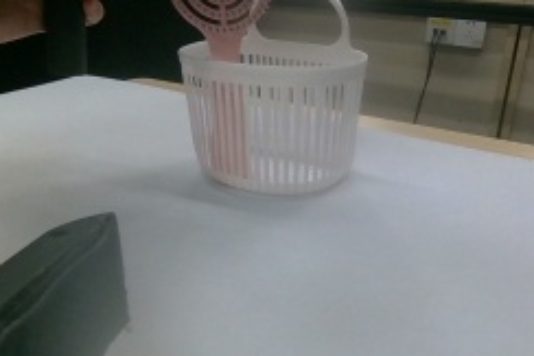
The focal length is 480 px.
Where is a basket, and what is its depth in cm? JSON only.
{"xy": [272, 103], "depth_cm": 30.6}
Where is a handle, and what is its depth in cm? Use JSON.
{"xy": [62, 7], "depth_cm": 29.1}
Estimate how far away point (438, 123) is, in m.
1.562
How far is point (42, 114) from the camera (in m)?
0.516
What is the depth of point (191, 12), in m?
0.321
